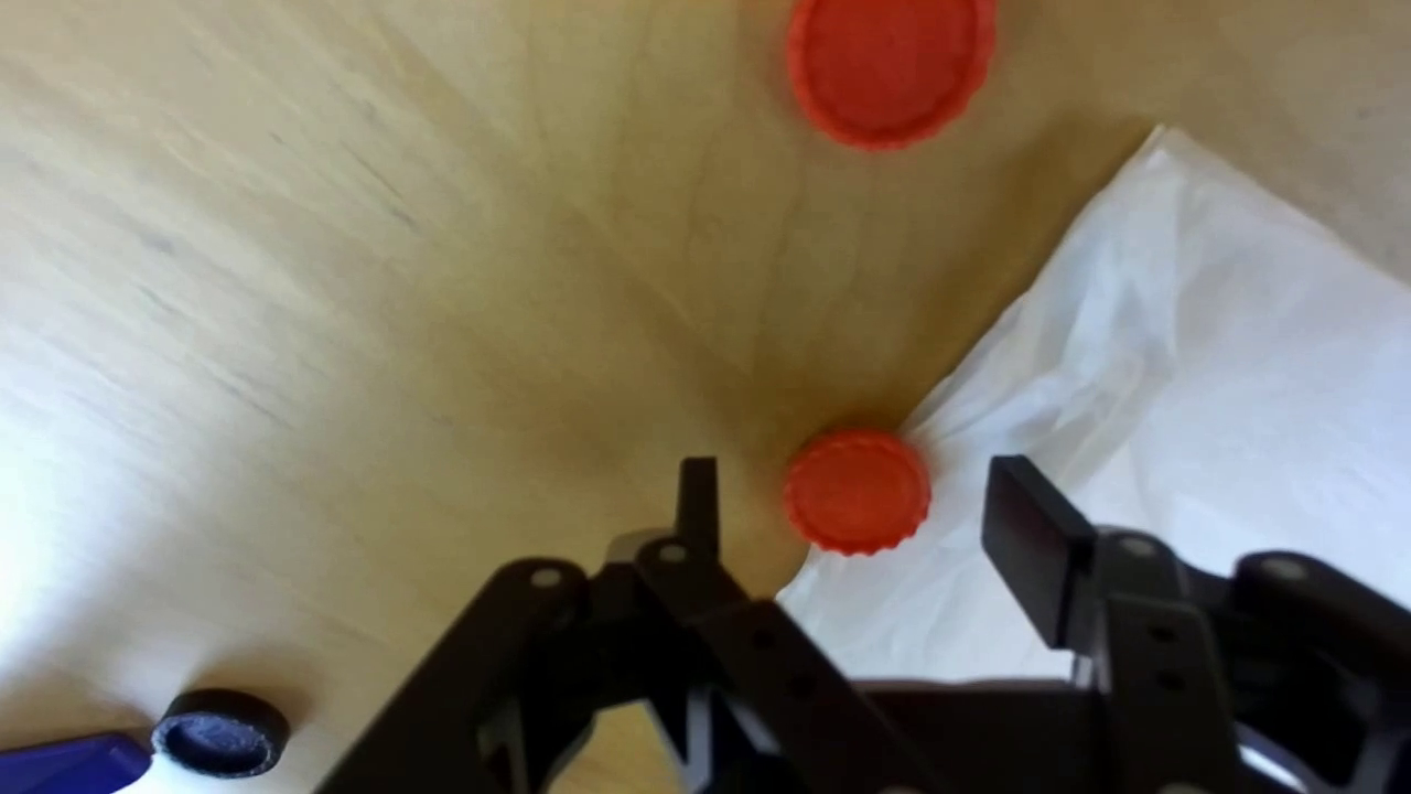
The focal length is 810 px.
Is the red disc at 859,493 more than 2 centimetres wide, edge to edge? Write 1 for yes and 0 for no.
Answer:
1
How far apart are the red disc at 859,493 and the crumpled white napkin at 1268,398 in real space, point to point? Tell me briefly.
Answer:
Somewhere around 9.0 centimetres.
